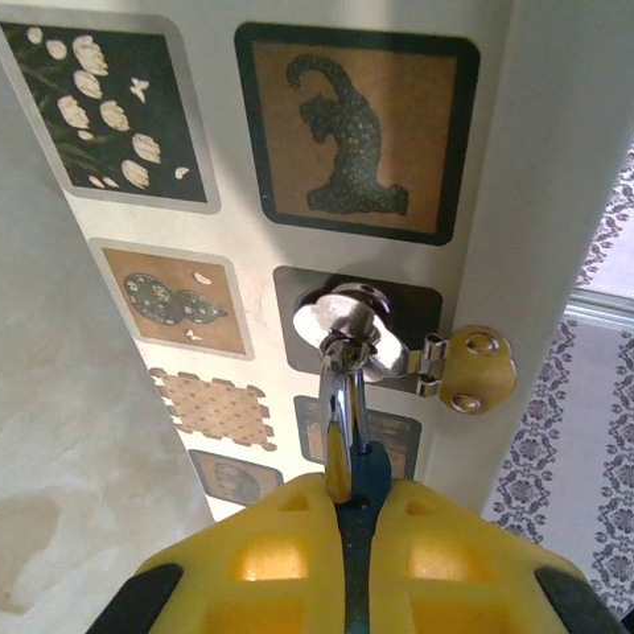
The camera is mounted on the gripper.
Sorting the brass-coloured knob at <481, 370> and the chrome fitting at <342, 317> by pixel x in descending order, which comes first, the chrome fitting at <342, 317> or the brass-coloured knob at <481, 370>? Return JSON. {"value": "the brass-coloured knob"}
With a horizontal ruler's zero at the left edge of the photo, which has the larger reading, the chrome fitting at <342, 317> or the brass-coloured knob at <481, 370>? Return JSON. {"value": "the brass-coloured knob"}
